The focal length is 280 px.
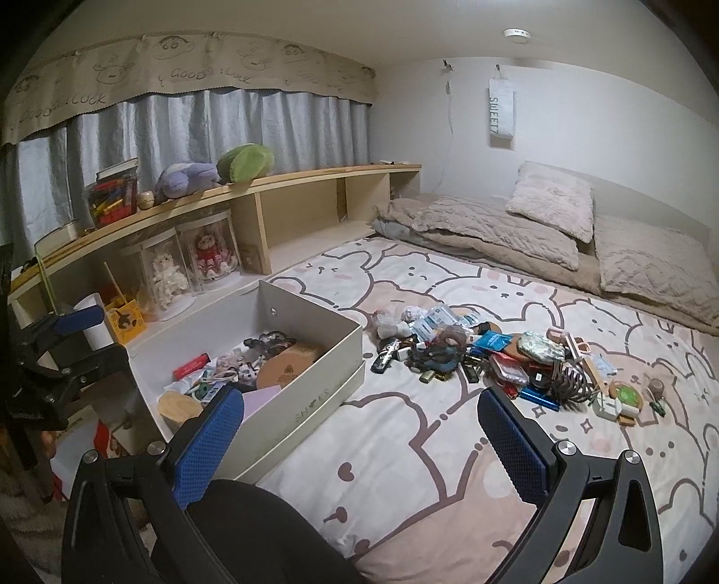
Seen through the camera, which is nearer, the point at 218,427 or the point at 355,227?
the point at 218,427

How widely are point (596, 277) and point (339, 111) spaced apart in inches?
54.37

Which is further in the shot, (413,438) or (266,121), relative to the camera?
(266,121)

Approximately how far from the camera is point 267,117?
2.934 ft

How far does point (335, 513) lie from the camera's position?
0.896 ft

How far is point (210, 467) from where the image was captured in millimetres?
74

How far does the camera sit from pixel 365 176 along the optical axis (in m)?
1.206

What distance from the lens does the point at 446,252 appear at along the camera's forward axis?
39.38 inches

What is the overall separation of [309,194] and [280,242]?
0.265 meters

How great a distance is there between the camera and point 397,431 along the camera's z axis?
0.378m

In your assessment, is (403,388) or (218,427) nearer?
(218,427)

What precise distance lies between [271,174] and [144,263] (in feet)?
2.302

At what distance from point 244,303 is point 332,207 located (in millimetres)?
906

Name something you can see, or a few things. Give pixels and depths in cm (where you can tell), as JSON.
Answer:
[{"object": "shelf", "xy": [279, 184], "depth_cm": 71.4}, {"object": "black stick", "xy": [382, 361], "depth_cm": 50.6}, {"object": "coiled cable", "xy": [573, 382]}]

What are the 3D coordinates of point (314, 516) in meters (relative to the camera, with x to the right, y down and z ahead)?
(-0.058, 0.254, 0.269)

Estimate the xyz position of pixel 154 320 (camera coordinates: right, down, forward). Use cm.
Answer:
(-54.2, 2.8, 58.0)

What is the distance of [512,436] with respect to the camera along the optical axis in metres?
0.078

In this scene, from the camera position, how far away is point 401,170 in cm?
123.4
